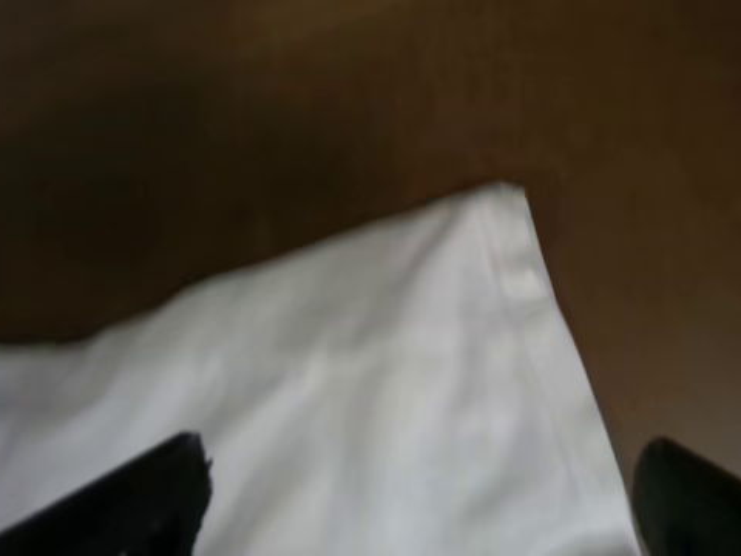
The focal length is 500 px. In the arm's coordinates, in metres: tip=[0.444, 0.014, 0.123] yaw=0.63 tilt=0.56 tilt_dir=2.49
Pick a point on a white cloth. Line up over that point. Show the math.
White cloth: at (366, 362)
Spot straight below the gripper: (474, 386)
Error right in the image ≈ -0.050 m
Error up in the image ≈ 0.010 m
Image right, in the arm's axes = (cos(yaw), sin(yaw)) = (cos(0.63), sin(0.63)) = (0.808, 0.589)
Image up, in the arm's axes = (-sin(yaw), cos(yaw)) = (-0.589, 0.808)
Move = error right × image right + error up × image up = -0.050 × (0.808, 0.589) + 0.010 × (-0.589, 0.808) = (-0.046, -0.021) m
New position = tip + move = (0.444, 0.014) + (-0.046, -0.021) = (0.398, -0.007) m
Distance to move = √((-0.046)² + (-0.021)²) = 0.051 m
Lined up to begin with (within 0.02 m)? 0.051 ≥ 0.02, so no
